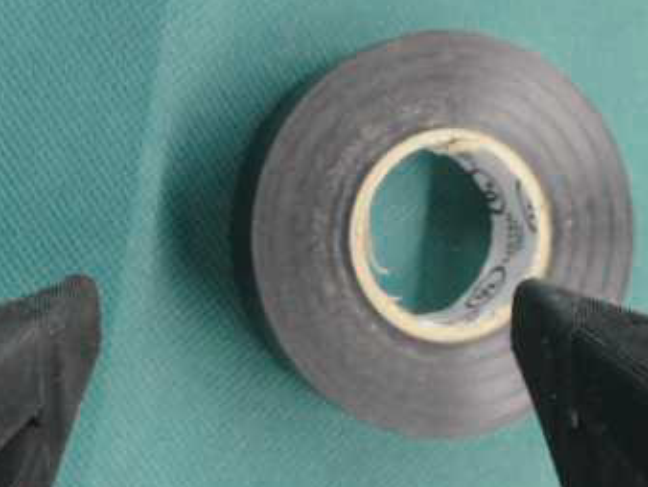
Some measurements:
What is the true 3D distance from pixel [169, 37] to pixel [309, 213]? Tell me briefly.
Close to 4.0 cm.
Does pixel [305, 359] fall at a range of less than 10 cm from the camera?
No
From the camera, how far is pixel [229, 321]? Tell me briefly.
Approximately 21.6 cm.
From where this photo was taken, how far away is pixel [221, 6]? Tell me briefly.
Somewhere near 21.4 cm.
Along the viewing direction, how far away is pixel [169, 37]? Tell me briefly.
Roughly 21.1 cm.
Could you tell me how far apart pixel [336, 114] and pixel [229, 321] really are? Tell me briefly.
roughly 4.2 cm
